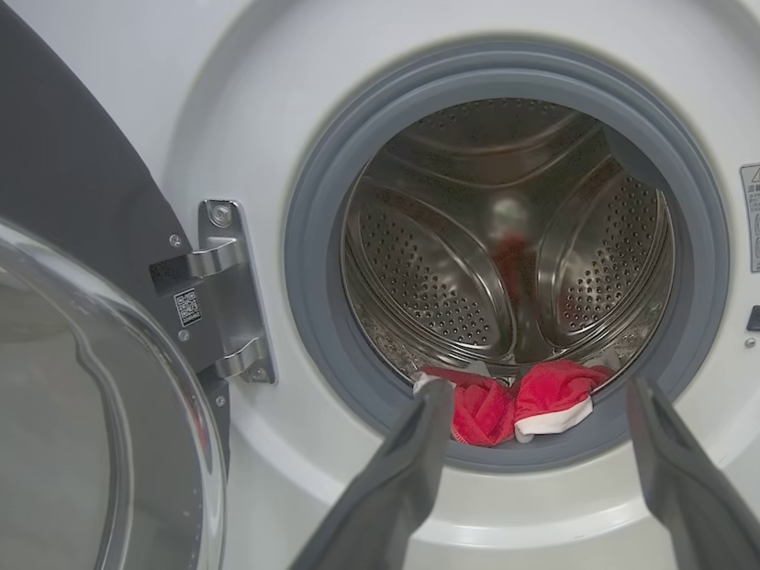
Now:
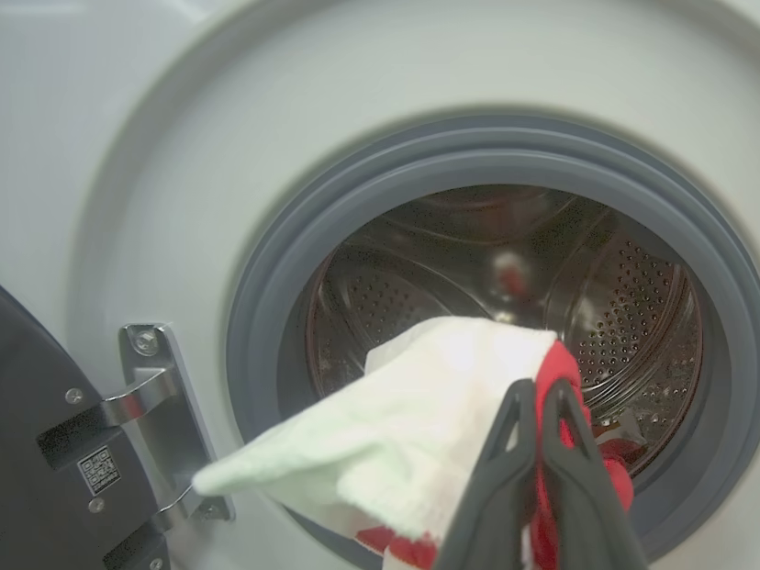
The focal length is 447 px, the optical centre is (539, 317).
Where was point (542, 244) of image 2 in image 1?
[537, 192]
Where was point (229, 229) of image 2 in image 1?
[302, 121]
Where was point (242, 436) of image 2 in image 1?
[293, 304]
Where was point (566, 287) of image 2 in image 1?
[558, 236]
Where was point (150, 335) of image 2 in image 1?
[226, 209]
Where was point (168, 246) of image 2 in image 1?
[250, 133]
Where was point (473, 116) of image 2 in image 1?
[501, 42]
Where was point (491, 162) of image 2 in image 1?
[514, 79]
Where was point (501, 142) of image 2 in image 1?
[522, 64]
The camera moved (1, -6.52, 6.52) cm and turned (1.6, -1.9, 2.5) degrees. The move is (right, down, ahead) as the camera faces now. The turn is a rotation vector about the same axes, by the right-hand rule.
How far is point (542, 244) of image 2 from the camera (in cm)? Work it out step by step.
Match in image 1: (537, 192)
Lens distortion: small
Corrected for the turn = (537, 192) rotated by (-1.6, 1.9, -2.5) degrees = (547, 205)
Parallax in y = 205 − 244 = -39 px
Pixels from centre = 205 − 317 = -112 px
Depth = (focal length × move down − pixels from centre × move ahead) / parallax = (447 × (-6.52) − (-112) × 6.52) / (-39) = (-2914.44 − (-730.24)) / (-39) = -2184.2 / (-39) = 56.0 cm
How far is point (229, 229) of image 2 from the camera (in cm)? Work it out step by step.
Match in image 1: (302, 121)
Lens distortion: too large to triangulate
Depth by eye ≈ 21.8 cm
